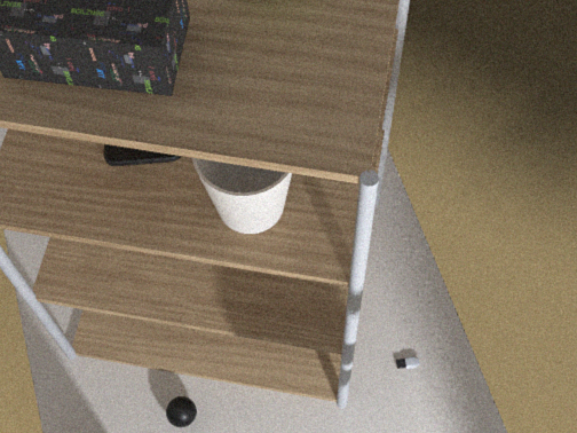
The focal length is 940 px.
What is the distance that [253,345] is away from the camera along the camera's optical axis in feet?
4.136

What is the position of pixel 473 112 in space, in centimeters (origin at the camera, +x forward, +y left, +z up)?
(224.2, -44.4, 24.9)

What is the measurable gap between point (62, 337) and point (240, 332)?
27.6 cm

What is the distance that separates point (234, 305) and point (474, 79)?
1.390 m

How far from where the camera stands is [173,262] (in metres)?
1.094

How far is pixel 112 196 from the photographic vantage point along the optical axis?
90.4 centimetres

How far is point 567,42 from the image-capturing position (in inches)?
91.60

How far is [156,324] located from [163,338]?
0.073 feet

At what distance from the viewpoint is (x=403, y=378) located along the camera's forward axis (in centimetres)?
124.8

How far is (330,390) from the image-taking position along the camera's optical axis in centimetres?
123.2

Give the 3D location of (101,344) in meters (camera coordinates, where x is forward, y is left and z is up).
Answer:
(1.266, 0.252, -0.172)

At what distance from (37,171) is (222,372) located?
442 mm

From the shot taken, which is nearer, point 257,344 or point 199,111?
point 199,111

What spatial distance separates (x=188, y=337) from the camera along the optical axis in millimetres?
1267

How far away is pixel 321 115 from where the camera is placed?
701mm
